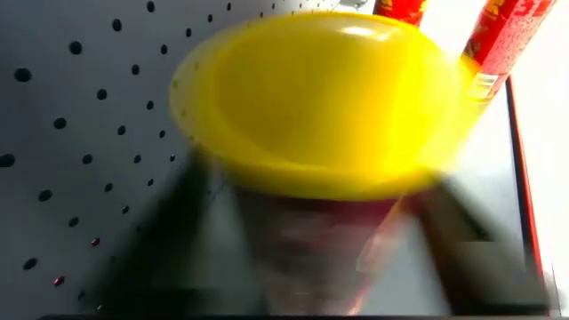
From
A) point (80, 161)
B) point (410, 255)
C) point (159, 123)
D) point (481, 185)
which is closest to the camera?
point (80, 161)

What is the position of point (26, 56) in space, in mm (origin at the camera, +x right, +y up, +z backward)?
(-108, 46, -121)

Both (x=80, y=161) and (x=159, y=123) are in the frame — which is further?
(x=159, y=123)

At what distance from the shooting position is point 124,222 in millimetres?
198

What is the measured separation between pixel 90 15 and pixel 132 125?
0.062m

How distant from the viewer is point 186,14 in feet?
0.650

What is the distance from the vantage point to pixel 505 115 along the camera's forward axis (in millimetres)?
388

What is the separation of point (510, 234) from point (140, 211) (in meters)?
0.322

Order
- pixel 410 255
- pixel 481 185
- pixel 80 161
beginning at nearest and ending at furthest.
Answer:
pixel 80 161, pixel 410 255, pixel 481 185

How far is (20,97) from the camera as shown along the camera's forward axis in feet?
0.403

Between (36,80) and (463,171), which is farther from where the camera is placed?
(463,171)

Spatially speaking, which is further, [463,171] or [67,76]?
[463,171]

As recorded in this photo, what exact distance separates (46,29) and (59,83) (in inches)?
0.88

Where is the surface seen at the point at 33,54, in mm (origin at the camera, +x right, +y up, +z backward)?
(-106, 47, -123)

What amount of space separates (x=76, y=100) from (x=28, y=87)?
2.0 cm

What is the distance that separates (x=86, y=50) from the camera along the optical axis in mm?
141

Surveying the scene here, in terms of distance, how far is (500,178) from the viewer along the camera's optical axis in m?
0.315

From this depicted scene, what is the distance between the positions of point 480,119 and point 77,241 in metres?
0.450

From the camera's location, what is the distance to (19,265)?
143 millimetres

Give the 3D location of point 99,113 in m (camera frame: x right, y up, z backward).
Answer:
(-0.099, 0.028, -0.156)

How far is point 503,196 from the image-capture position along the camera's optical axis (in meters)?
0.299

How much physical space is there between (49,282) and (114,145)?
8.2cm

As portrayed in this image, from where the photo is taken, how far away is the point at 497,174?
319mm
